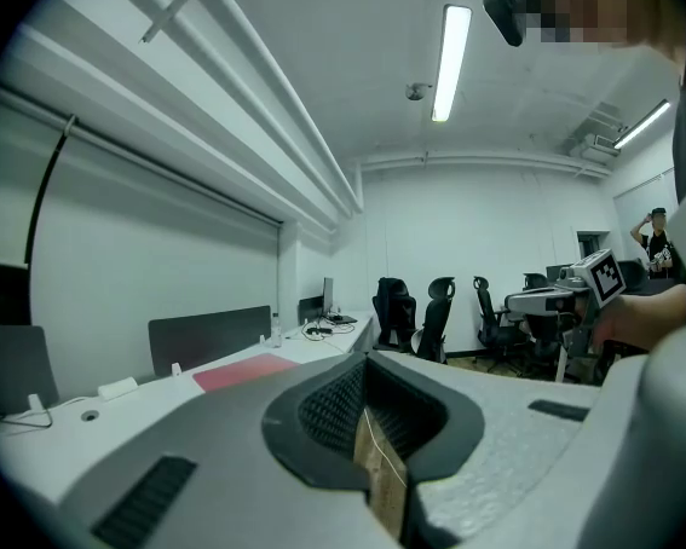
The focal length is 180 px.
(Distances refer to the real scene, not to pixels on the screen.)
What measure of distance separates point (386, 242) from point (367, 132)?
1.616 meters

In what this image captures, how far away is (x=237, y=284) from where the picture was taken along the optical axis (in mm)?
1344

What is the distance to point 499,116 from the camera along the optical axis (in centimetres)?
139.0

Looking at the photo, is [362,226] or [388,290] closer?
[388,290]

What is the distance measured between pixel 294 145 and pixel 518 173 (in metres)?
3.330

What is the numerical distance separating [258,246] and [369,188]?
1.965 meters

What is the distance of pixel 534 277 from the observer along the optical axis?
1.209 m

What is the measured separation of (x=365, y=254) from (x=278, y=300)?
4.642 feet

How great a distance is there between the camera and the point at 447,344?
223.8 centimetres

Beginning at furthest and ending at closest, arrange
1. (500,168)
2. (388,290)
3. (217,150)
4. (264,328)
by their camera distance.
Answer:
(500,168) → (388,290) → (264,328) → (217,150)

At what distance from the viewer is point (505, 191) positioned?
1.990 meters

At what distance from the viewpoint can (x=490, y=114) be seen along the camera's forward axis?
4.621 feet

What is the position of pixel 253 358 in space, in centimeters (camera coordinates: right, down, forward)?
(-50.1, 46.7, 93.7)

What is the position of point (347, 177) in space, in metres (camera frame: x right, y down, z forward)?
(0.053, -1.506, 2.606)

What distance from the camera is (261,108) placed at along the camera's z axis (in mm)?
712

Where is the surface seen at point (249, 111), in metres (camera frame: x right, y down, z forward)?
(-0.507, -0.827, 0.702)

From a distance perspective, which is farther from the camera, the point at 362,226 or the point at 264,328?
the point at 362,226

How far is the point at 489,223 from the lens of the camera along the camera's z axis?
207.5cm

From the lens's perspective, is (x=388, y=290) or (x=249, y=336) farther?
(x=388, y=290)

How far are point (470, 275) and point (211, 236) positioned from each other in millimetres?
2863

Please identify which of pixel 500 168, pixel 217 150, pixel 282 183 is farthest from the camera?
pixel 500 168

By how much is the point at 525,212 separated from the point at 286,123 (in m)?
3.473

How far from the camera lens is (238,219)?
1.337m
